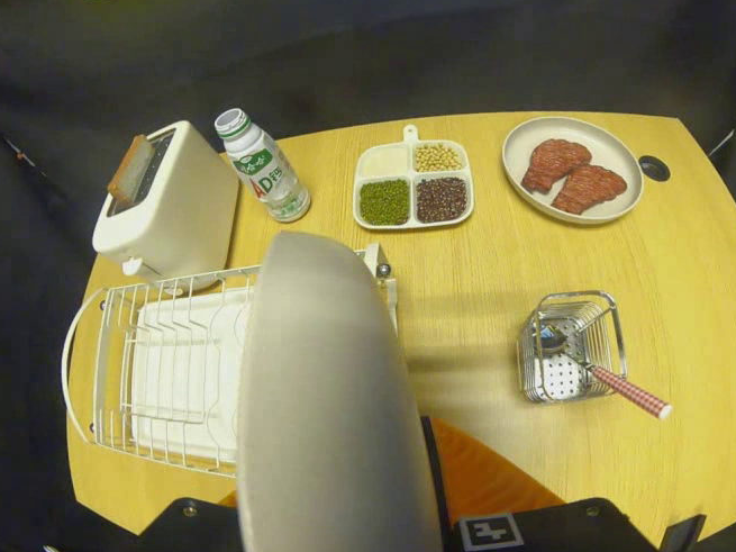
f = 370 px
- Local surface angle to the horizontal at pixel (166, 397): 1°
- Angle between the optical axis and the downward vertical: 27°
